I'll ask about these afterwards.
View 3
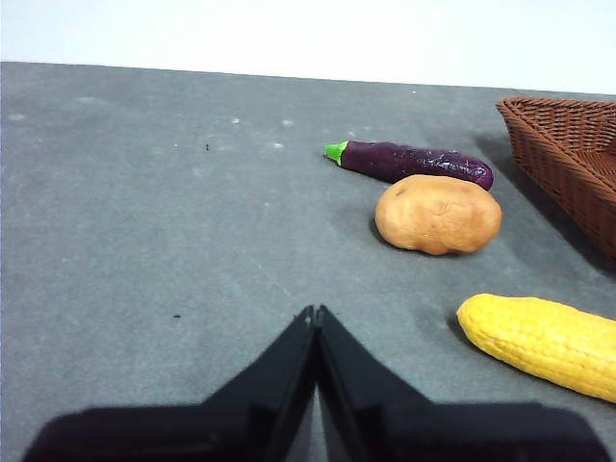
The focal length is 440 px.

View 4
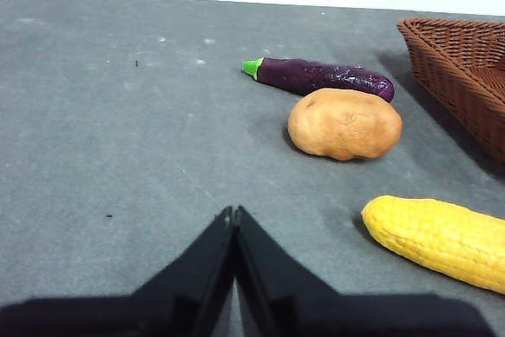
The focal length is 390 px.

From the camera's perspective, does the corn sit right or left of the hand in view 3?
right
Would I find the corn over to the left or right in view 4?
right
